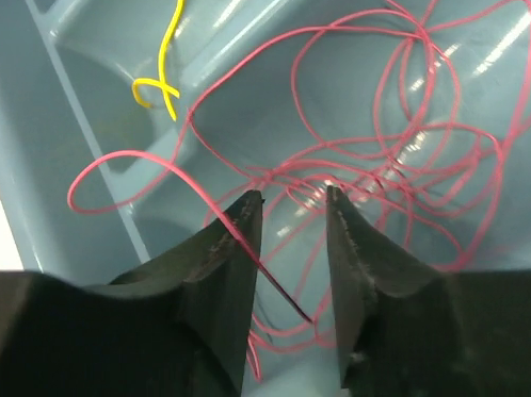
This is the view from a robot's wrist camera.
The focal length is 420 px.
[request] Is the teal plastic compartment tray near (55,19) on the left or right of the gripper as seen in the photo?
[reply] left
